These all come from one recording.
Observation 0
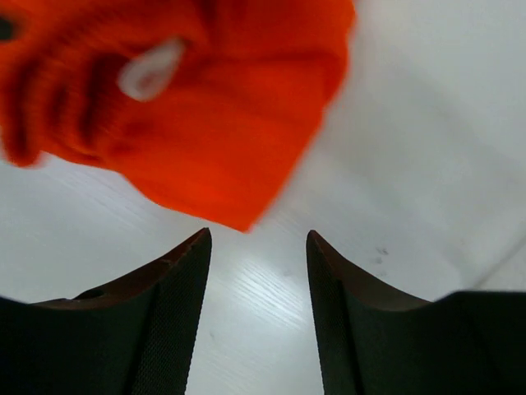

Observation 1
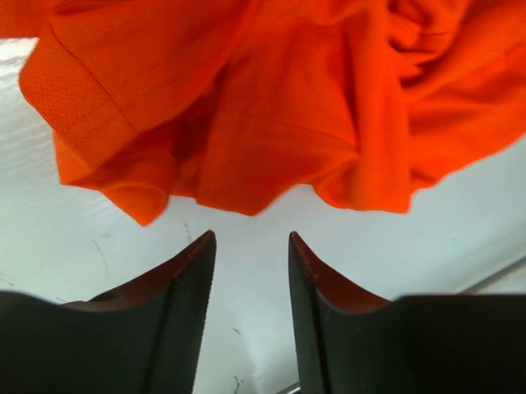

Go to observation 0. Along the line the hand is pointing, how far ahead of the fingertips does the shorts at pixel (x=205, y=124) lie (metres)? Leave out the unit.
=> 0.096
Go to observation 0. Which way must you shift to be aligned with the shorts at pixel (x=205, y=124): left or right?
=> left
